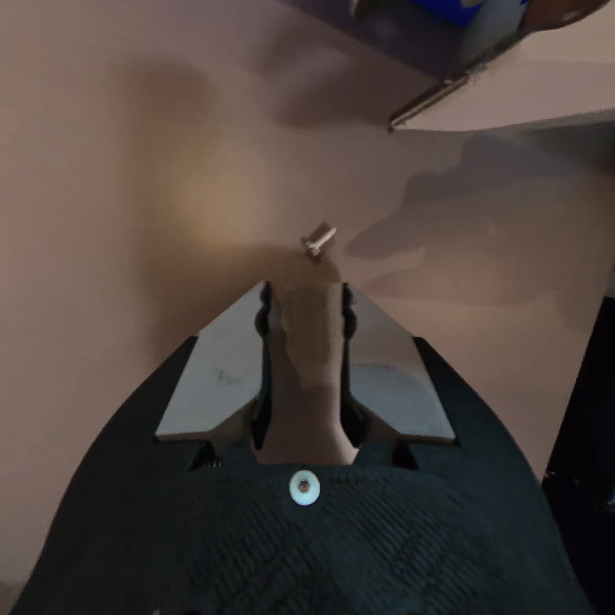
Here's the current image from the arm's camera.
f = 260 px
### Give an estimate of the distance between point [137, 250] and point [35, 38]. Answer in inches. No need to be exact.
~5 inches

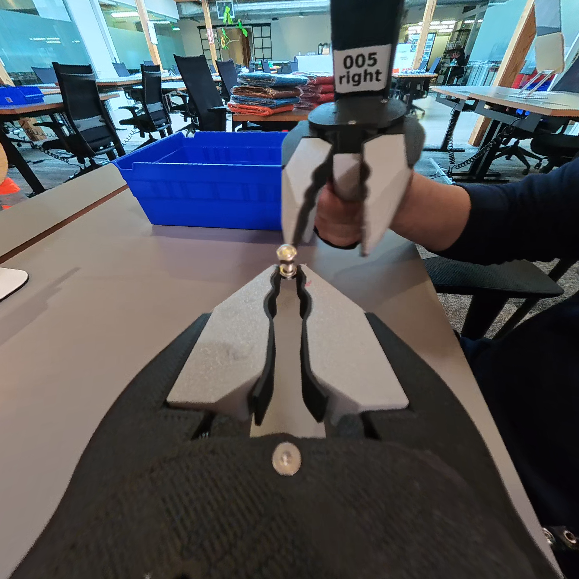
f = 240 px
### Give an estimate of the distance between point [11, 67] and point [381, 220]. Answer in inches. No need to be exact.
~305 inches

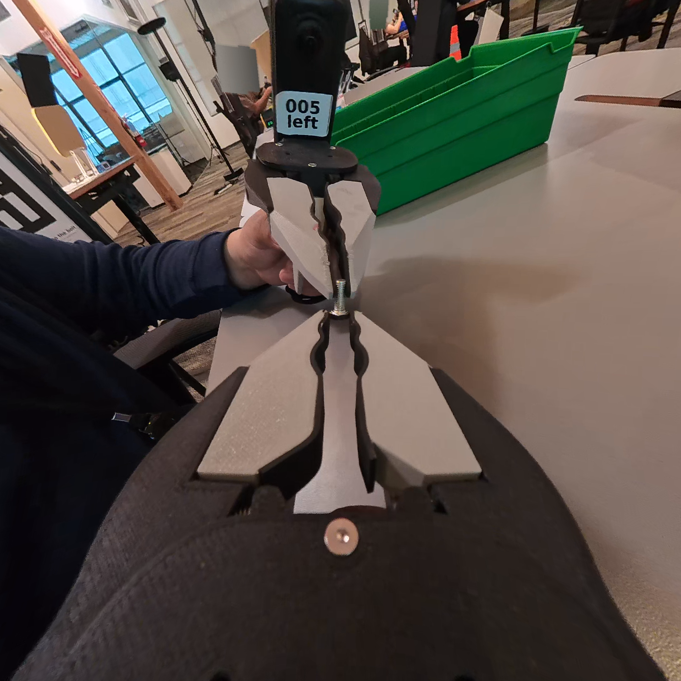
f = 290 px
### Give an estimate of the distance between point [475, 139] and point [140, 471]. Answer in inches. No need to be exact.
~18 inches

